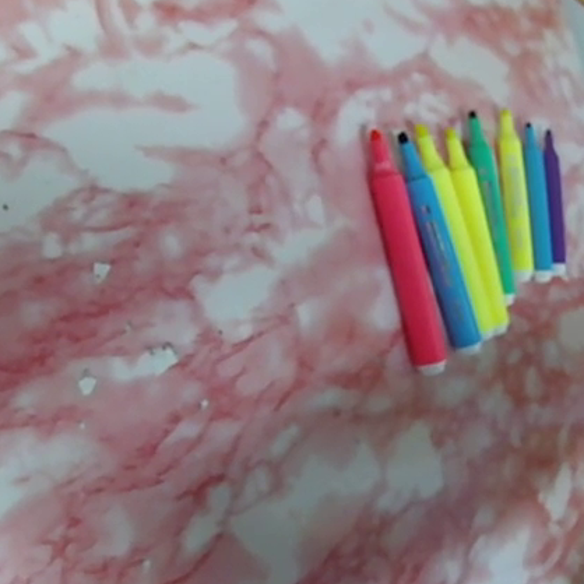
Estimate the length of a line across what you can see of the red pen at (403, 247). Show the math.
True span ≈ 12.4 cm
Endpoints: (376, 131), (433, 373)
Apparent span = √((433 − 376)² + (373 − 131)²) = 249 px
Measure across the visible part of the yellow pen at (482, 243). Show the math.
True span ≈ 12.0 cm
Endpoints: (450, 129), (506, 327)
Apparent span = √((506 − 450)² + (327 − 129)²) = 206 px
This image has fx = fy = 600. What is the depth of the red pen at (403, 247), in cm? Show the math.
Distance from the camera = focal length × true span / apparent span = 600 × 12.4 / 249 = 29.9 cm
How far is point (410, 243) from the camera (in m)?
0.28
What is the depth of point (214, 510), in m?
0.21
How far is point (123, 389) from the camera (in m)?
0.18
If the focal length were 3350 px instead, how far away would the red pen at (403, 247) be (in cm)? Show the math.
Distance from the camera = focal length × true span / apparent span = 3350 × 12.4 / 249 = 166.8 cm
